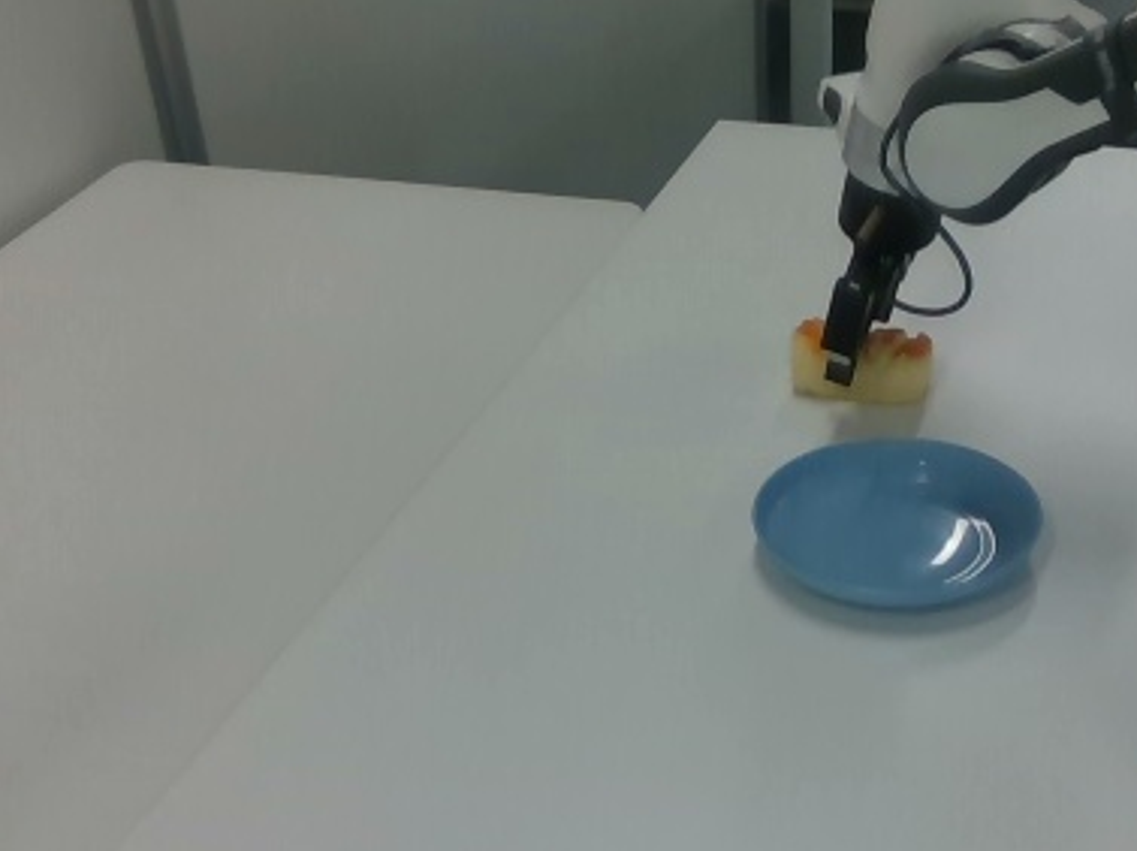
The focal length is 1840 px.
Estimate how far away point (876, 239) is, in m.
1.334
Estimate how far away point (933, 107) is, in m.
1.138
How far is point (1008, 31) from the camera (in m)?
1.179
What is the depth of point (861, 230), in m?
1.336
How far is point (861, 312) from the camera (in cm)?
134.2
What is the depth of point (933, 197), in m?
1.169
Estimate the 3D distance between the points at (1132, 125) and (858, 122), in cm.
25.0
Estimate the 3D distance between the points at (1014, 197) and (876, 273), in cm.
21.1
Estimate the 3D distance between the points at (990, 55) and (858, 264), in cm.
22.8
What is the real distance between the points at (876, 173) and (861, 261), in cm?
7.8
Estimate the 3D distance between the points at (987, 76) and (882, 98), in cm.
14.3
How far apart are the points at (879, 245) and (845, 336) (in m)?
0.072
